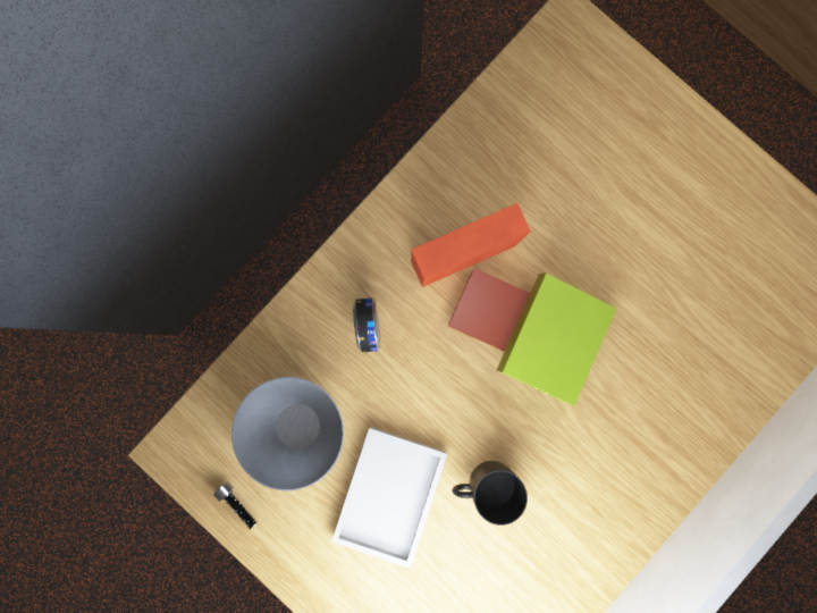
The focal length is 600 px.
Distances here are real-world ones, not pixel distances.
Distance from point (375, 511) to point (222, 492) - 24cm
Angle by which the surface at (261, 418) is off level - 57 degrees
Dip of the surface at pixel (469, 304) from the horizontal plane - 0 degrees
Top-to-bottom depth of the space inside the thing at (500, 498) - 9cm
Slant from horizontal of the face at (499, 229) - 0 degrees
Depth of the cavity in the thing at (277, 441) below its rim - 8cm
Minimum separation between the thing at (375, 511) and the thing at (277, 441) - 5cm
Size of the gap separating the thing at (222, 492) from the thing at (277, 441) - 8cm
